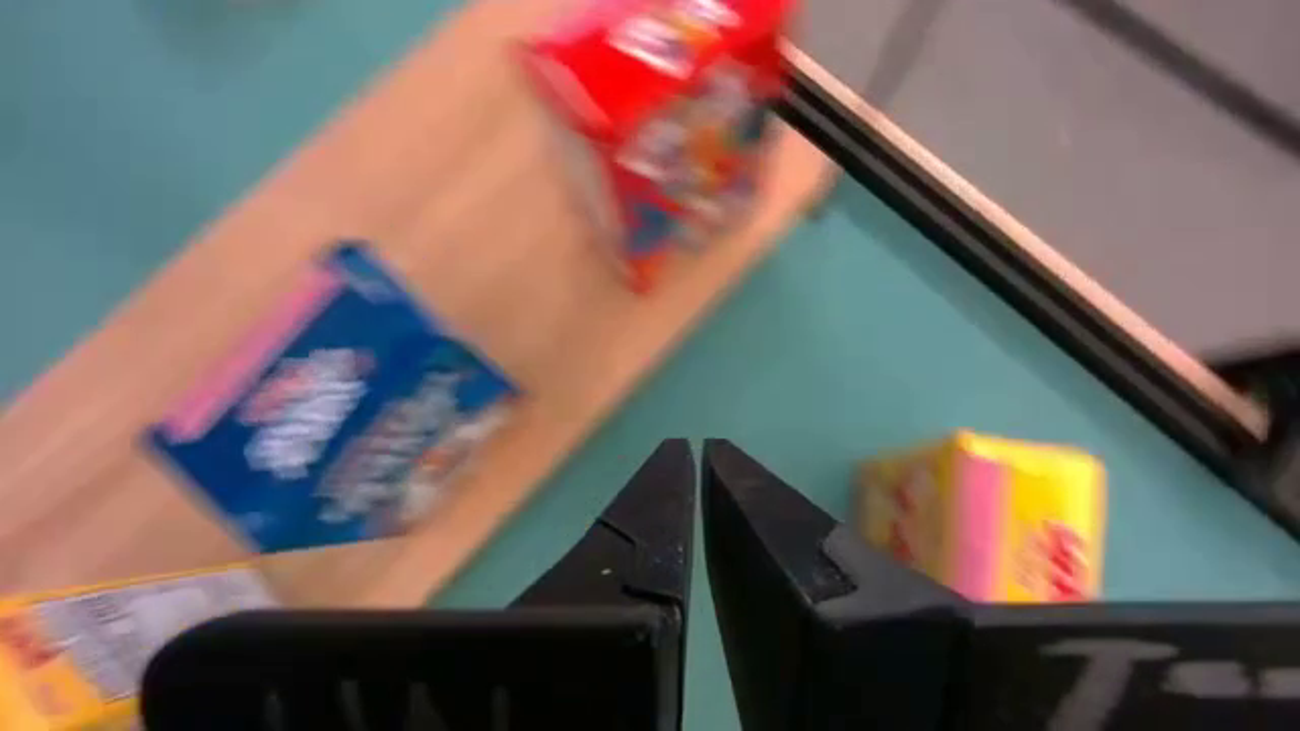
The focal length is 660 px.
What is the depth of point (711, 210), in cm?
26.8
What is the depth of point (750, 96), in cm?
21.5
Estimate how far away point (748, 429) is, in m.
0.329
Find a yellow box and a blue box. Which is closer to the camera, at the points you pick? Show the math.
Yellow box: pixel (982, 506), depth ~ 20.5 cm
Blue box: pixel (321, 435), depth ~ 16.4 cm
Compare the depths: 16.4 < 20.5
Closer: blue box
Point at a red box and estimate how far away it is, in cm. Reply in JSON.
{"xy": [657, 70], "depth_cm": 18.1}
